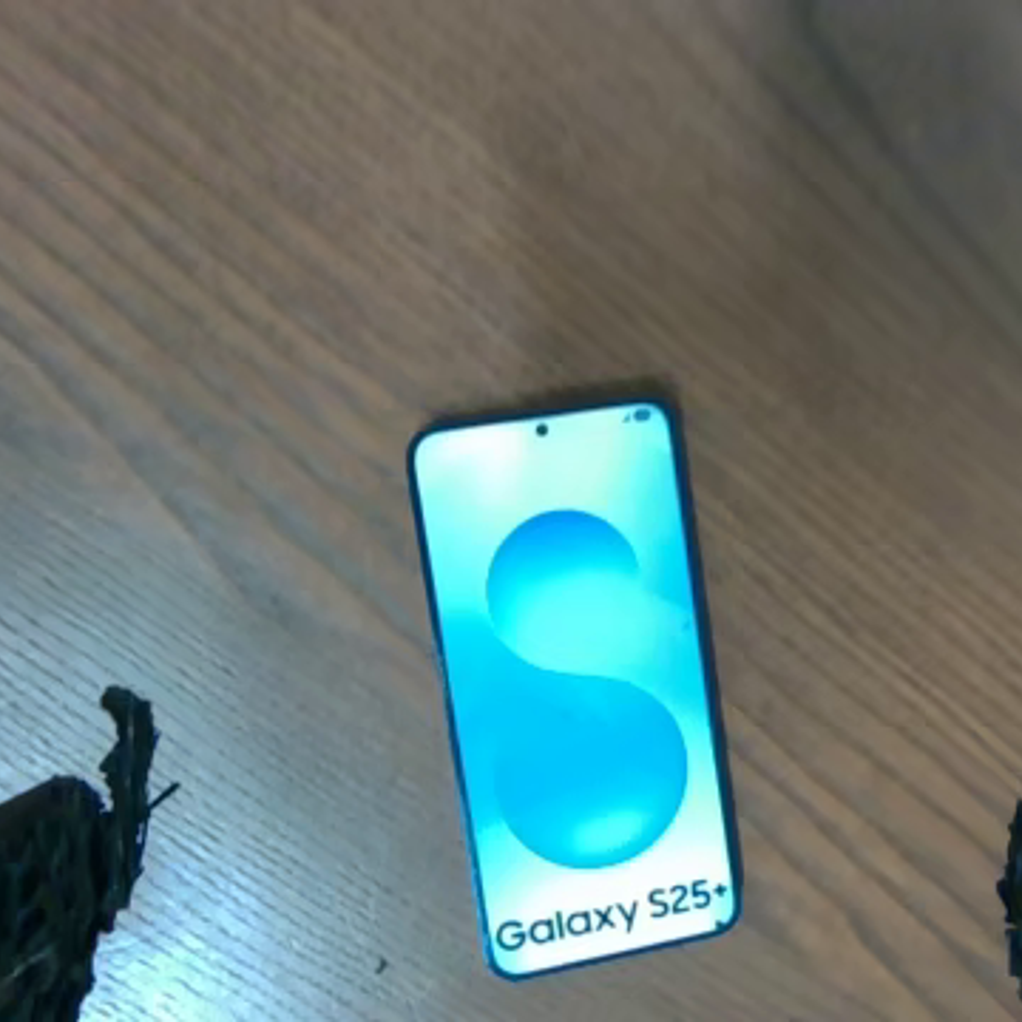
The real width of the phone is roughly 75 millimetres.
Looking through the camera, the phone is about 256 millimetres away.
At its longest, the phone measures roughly 157 millimetres.
